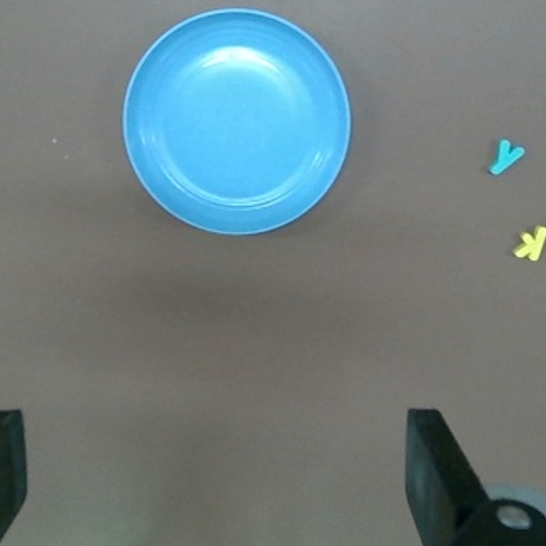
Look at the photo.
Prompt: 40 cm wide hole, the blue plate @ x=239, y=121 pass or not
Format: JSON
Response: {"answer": true}

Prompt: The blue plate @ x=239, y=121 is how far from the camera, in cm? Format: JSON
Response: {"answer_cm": 57.9}

